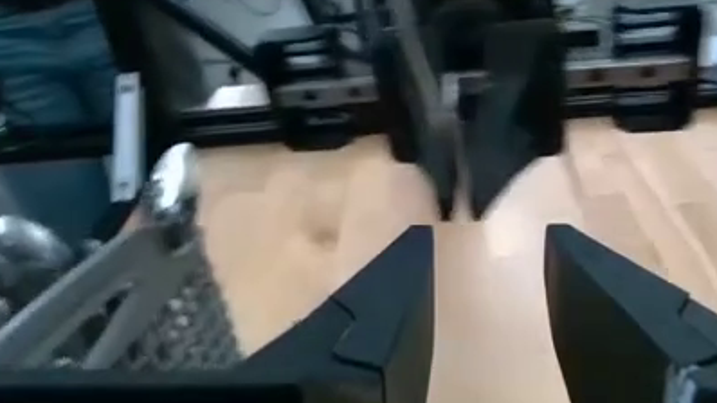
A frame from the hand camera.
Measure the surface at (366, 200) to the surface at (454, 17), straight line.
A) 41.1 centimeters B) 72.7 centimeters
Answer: A)
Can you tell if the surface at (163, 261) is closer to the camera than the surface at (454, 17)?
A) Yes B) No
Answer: B)
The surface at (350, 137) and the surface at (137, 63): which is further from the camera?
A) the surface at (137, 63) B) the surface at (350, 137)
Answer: A)
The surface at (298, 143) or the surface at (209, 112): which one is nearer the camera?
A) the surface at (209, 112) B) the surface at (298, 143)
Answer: B)
